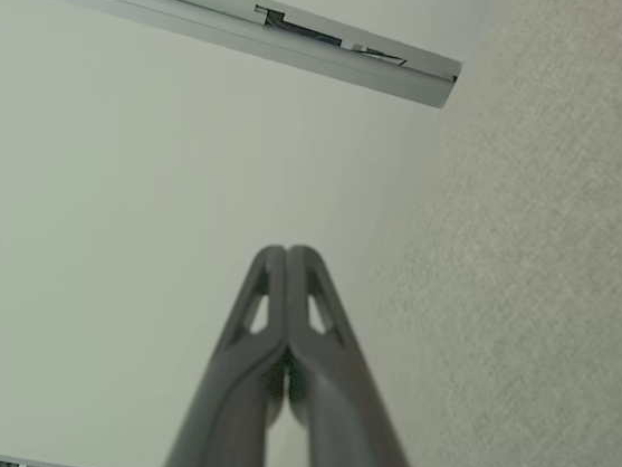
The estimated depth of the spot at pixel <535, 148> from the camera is 25.9 centimeters.
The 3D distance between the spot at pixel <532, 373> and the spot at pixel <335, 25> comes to 53.0 centimeters.
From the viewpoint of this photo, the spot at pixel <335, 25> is 65.0 centimeters away.
